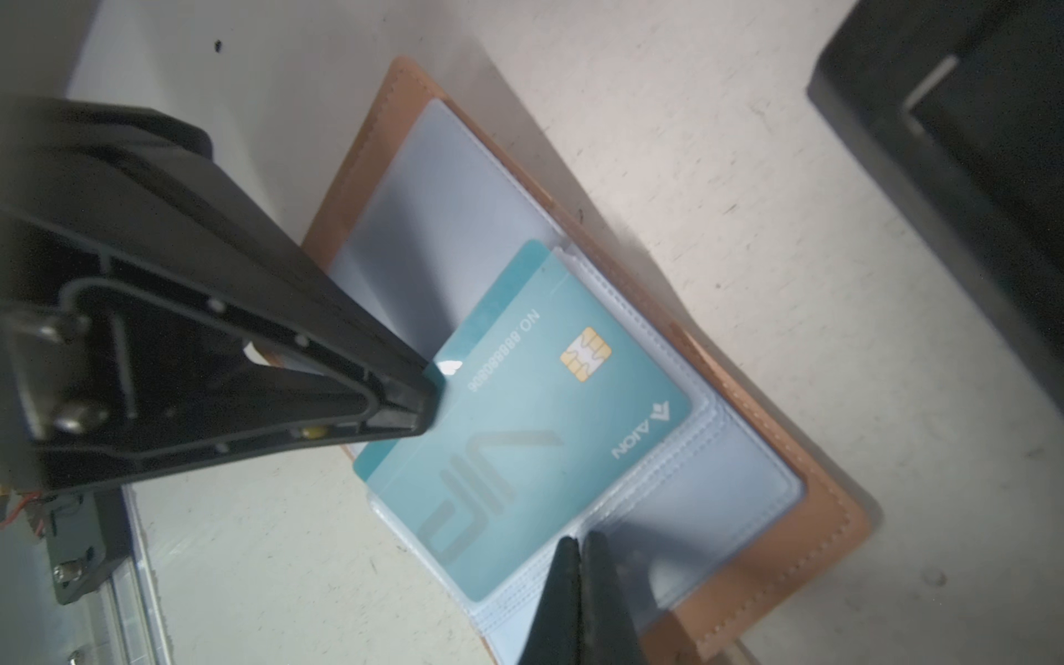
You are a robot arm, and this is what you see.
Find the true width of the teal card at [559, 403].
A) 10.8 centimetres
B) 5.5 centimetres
B

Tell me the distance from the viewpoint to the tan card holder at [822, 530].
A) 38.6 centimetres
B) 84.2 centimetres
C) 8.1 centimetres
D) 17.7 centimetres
C

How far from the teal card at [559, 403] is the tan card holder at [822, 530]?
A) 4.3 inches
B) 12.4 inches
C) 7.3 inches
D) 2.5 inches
D

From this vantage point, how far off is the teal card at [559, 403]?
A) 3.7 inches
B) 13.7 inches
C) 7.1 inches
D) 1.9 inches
A

